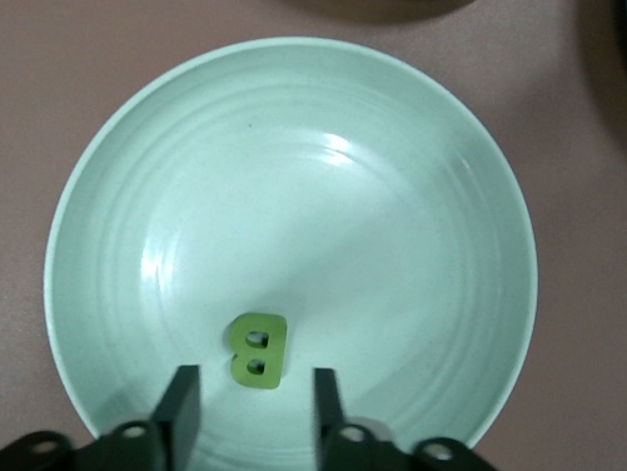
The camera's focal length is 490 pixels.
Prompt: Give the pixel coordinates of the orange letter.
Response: Not in this picture.

Prompt: What's the camera depth reading for the green plate at (x=108, y=233) (cm)? Just the number.
Response: 19.6

